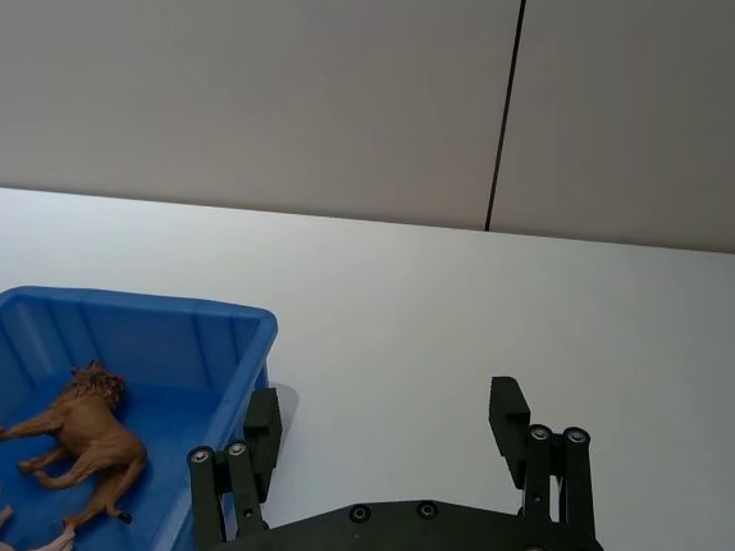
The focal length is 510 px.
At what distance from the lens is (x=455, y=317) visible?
0.413 meters

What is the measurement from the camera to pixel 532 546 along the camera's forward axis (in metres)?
0.106

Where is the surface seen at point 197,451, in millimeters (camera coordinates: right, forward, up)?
(-50, 148, -52)

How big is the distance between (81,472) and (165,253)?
25.3 cm

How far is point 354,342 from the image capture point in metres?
0.388

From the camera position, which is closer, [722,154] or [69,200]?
[722,154]

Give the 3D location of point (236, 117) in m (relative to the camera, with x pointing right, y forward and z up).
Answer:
(-0.131, 0.501, 0.158)

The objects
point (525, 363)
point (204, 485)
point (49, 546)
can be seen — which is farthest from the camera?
point (525, 363)

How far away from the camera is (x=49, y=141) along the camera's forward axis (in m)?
0.547

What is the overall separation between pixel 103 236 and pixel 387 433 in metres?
0.358

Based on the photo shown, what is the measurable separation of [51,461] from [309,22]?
384 millimetres

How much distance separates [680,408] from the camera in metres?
0.340

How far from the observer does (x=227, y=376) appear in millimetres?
329

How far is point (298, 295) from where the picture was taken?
43.3cm

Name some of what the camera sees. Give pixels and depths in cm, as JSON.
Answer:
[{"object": "brown lion doll", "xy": [85, 441], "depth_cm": 28.1}]

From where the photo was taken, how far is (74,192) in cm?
58.1

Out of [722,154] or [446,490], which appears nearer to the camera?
[446,490]

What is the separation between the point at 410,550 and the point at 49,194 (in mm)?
611
